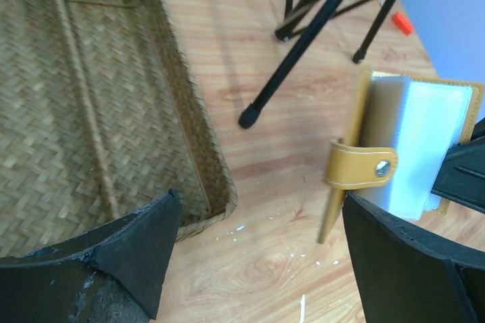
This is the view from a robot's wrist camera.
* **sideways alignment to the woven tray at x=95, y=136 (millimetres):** left 144
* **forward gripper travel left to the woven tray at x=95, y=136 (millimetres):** 94
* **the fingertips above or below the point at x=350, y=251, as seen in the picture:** above
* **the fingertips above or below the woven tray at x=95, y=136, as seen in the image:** below
